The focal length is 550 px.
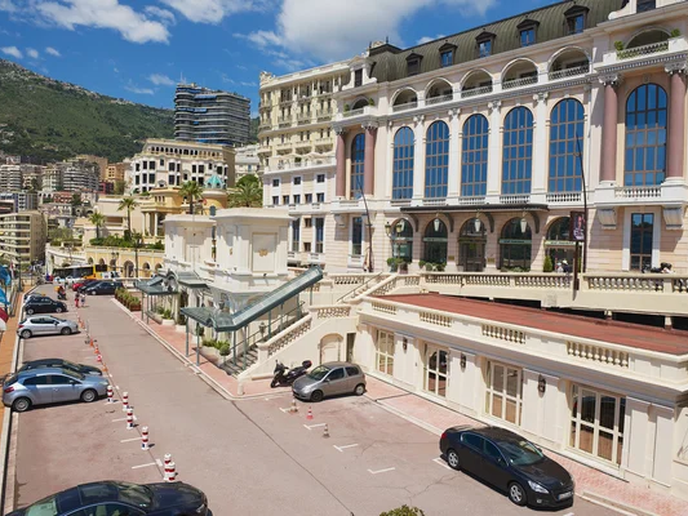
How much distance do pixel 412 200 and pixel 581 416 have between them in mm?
30937

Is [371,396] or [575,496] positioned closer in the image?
[575,496]

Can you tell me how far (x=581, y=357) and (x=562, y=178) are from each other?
922 inches

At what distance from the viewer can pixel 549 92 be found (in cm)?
3801

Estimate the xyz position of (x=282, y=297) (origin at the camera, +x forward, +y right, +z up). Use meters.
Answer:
(28.36, -3.19, -2.03)

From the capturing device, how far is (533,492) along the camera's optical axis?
548 inches

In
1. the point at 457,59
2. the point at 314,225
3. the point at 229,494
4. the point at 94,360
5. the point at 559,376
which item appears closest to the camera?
the point at 229,494

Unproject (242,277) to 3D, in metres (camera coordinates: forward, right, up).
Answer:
(30.17, -5.59, -1.10)

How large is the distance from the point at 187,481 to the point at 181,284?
25.2 m

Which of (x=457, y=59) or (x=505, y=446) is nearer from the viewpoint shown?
(x=505, y=446)

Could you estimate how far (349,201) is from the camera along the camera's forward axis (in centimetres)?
5037

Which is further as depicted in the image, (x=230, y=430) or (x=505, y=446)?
(x=230, y=430)

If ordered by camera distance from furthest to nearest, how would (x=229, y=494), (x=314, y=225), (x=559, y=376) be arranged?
(x=314, y=225), (x=559, y=376), (x=229, y=494)

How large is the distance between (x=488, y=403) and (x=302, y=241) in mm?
40396

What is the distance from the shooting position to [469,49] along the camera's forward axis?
144 feet

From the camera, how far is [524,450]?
1519 centimetres

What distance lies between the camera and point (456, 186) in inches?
1719

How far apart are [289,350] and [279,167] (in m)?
42.9

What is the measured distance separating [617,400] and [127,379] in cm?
2133

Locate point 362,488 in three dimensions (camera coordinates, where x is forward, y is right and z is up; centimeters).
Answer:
(1531, 50, -643)

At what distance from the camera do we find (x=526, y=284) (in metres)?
29.8

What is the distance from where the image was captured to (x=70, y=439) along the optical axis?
61.5 feet

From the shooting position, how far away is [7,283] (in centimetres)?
5091
